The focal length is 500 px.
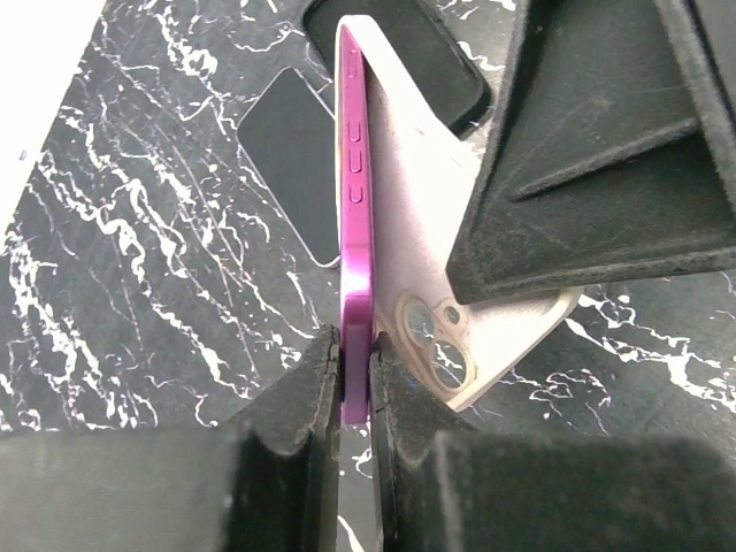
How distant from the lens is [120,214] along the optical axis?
46.0cm

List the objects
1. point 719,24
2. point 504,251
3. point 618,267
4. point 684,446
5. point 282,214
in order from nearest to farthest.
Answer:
point 684,446, point 719,24, point 618,267, point 504,251, point 282,214

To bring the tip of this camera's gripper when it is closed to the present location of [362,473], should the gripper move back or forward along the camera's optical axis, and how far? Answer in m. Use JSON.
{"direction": "forward", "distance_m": 0.164}

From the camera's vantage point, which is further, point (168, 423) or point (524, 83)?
point (168, 423)

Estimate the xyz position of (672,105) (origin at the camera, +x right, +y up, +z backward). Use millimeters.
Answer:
(55, 31, -89)

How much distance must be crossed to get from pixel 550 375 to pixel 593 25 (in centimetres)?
20.1

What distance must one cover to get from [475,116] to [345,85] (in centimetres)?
16.1

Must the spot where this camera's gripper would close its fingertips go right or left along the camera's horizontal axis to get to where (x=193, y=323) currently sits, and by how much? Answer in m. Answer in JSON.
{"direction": "left", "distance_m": 0.136}

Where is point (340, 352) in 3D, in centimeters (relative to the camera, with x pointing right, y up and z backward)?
(-0.7, -1.9, -12.3)

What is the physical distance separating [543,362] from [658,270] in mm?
182

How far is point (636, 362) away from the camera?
0.24 metres

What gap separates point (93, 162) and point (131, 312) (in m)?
0.17

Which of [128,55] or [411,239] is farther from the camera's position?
[128,55]

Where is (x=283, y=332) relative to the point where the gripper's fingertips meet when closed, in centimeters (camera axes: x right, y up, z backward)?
(-5.6, -2.1, -20.3)

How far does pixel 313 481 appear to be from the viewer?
5.1 centimetres

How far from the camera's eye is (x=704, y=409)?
0.744 ft

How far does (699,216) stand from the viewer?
3.64 inches

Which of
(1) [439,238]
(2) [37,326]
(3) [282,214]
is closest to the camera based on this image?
(1) [439,238]

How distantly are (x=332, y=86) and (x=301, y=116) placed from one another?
30mm

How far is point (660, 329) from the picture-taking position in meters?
0.24

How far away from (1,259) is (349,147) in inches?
23.61

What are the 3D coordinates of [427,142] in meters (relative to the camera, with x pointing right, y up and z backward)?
(0.017, 0.039, -0.146)

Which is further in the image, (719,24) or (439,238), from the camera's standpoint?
(439,238)

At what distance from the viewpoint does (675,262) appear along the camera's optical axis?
0.09 m

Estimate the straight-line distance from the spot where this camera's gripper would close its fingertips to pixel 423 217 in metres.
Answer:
0.04

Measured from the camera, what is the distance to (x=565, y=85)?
103 mm

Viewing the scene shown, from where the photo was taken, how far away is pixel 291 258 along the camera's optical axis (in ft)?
1.16
